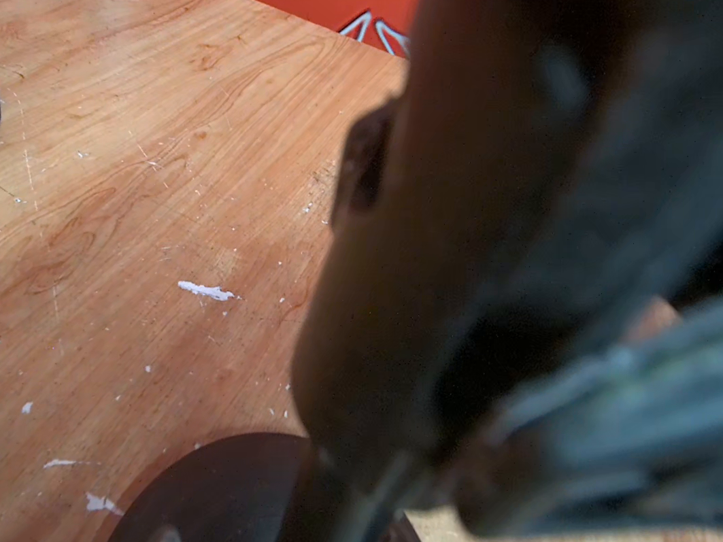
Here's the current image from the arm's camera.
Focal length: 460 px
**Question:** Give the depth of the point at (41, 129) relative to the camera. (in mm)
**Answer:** Around 263 millimetres.

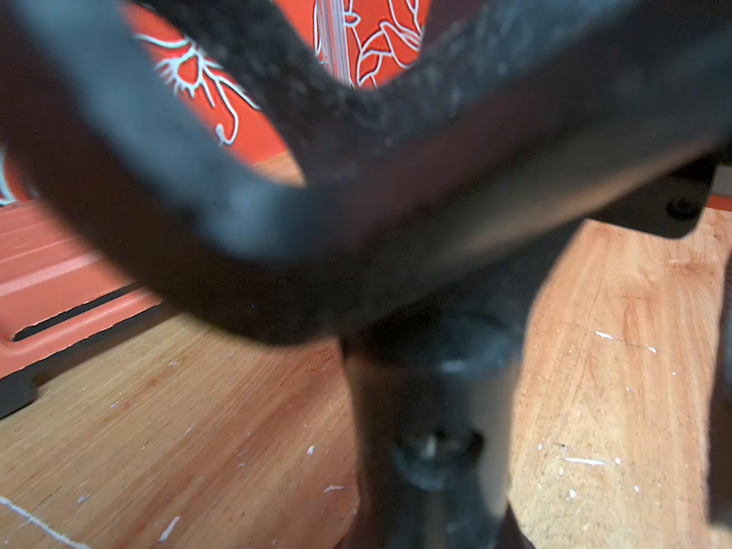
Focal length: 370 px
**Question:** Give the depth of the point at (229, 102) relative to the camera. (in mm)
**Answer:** Around 594 millimetres.

